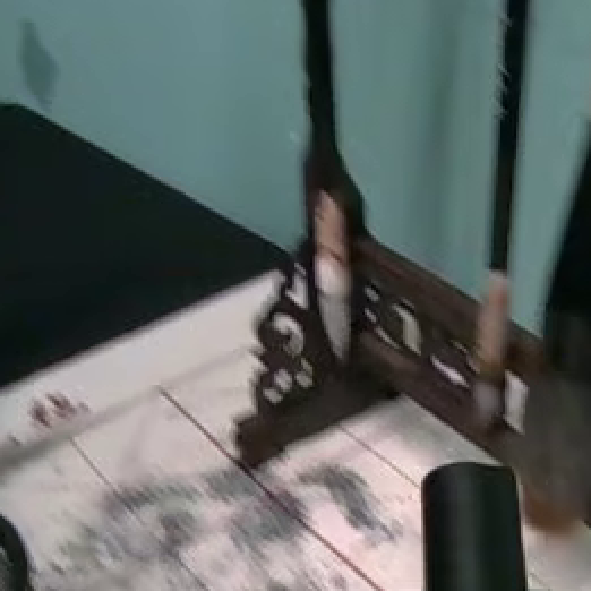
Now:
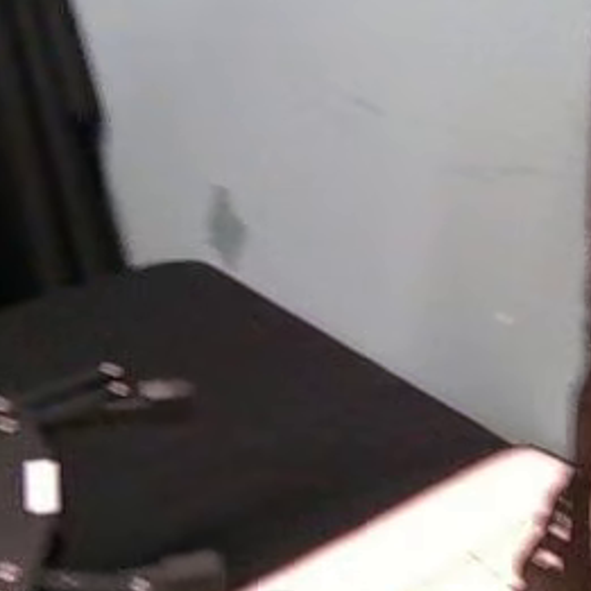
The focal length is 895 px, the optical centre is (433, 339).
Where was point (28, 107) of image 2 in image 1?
out of view
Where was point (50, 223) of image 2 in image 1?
out of view
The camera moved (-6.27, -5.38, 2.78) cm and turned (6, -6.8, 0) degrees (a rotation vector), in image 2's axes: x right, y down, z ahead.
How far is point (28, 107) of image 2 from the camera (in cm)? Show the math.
Match in image 1: out of view, so can't triangulate
Estimated depth ≈ 83.8 cm
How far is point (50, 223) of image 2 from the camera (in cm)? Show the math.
Match in image 1: out of view, so can't triangulate
Estimated depth ≈ 88.3 cm
